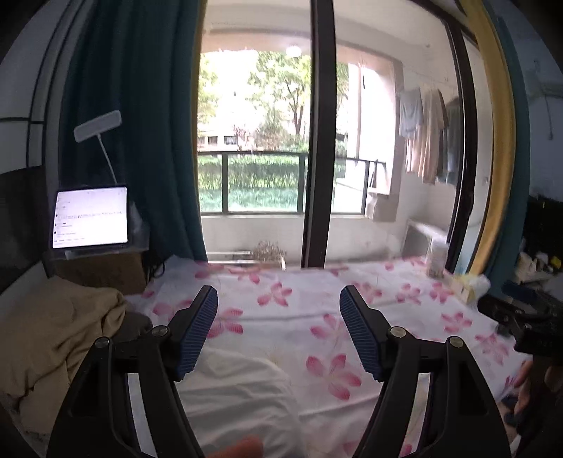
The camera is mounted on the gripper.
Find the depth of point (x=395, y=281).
58.3 centimetres
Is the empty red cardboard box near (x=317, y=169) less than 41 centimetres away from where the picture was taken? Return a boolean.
empty red cardboard box not visible
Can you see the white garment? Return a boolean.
true
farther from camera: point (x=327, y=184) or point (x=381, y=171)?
point (x=381, y=171)
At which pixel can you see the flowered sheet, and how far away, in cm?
(x=316, y=310), 48.2 centimetres
